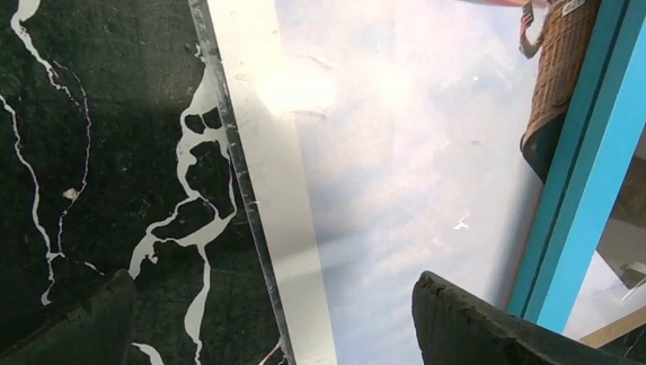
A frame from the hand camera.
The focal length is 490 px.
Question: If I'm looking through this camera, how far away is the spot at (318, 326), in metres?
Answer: 0.182 meters

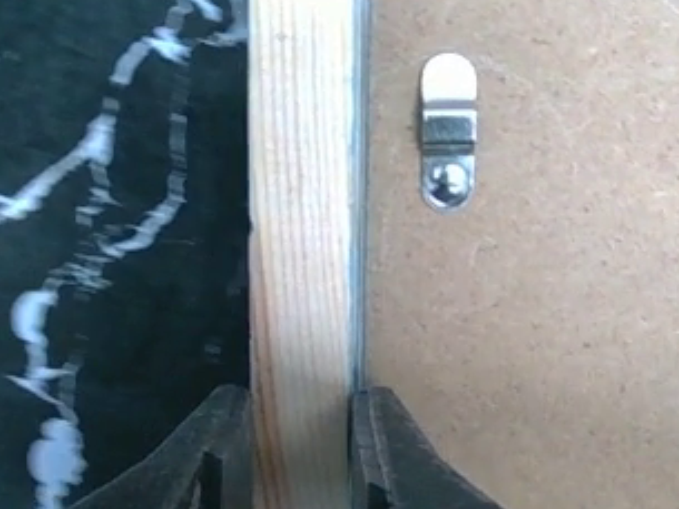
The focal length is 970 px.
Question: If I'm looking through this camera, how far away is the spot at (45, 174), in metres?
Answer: 0.159 meters

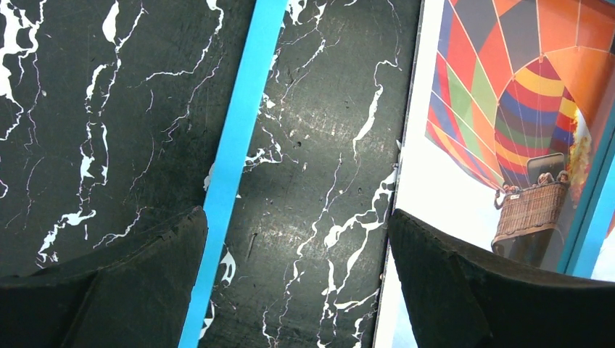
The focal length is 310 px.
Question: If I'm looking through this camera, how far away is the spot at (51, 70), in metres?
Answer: 0.210 meters

